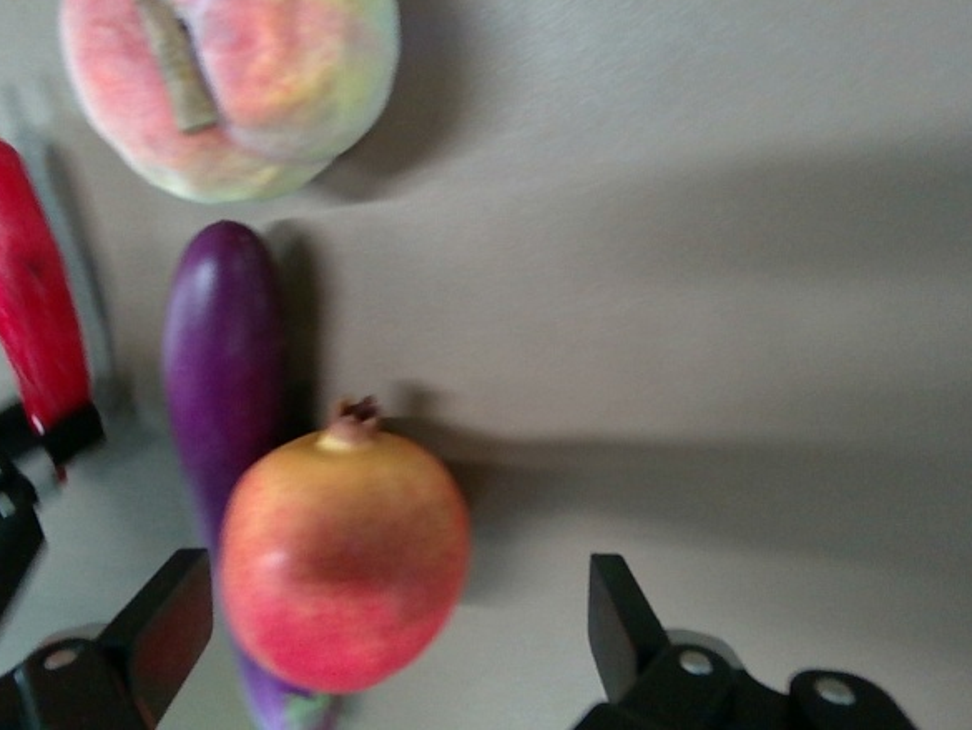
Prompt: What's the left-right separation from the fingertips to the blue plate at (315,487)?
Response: Not in the image.

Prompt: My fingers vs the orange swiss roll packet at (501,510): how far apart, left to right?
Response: No orange swiss roll packet visible.

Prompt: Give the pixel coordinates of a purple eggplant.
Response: (223,368)

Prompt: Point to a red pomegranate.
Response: (344,557)

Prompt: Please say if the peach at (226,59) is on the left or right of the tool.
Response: Left.

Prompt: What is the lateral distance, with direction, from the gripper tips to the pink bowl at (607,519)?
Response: Pink bowl not visible.

